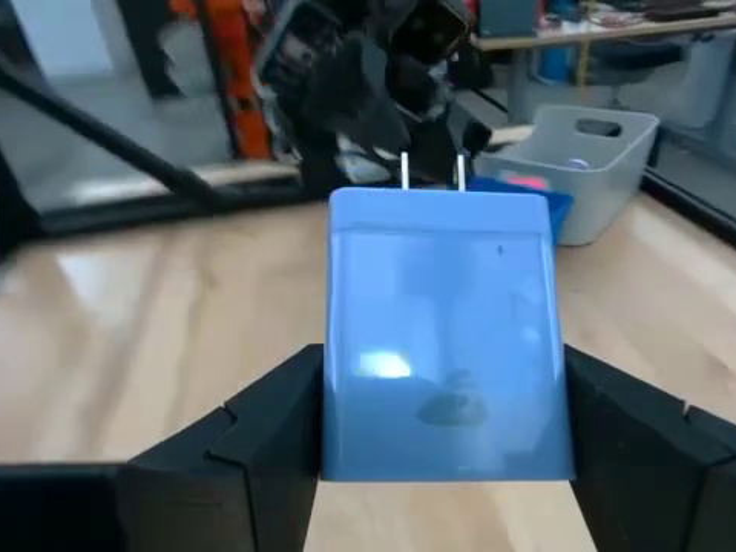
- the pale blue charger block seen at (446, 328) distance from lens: 8.8 cm.
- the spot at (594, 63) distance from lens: 264.4 cm.
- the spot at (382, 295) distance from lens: 9.0 cm.
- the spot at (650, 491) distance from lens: 6.6 cm.
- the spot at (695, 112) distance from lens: 276.2 cm.
